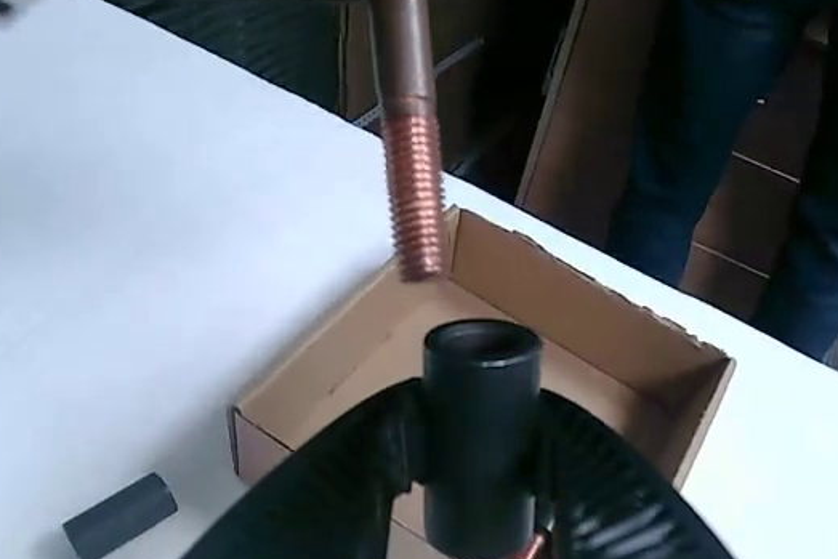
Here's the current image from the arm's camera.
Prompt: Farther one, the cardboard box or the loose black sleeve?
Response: the cardboard box

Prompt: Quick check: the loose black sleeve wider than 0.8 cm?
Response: yes

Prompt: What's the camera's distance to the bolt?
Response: around 11.7 cm

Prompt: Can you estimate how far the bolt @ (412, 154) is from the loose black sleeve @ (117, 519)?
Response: around 21.5 cm

